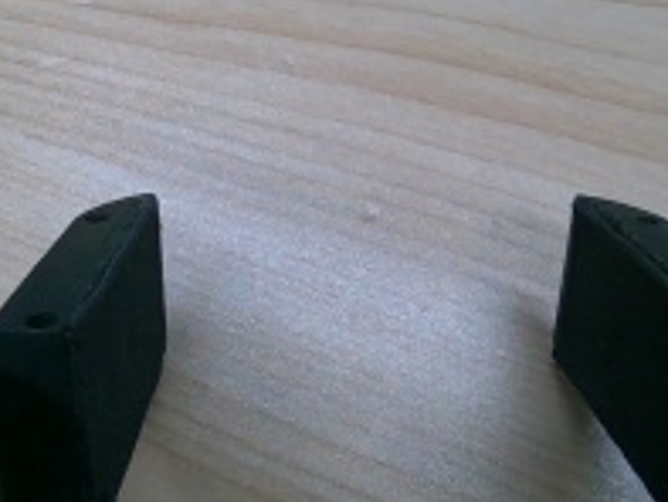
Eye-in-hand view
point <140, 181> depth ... 120 millimeters
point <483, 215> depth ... 119 millimeters
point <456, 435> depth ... 103 millimeters
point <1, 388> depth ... 65 millimeters
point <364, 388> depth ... 105 millimeters
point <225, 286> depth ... 112 millimeters
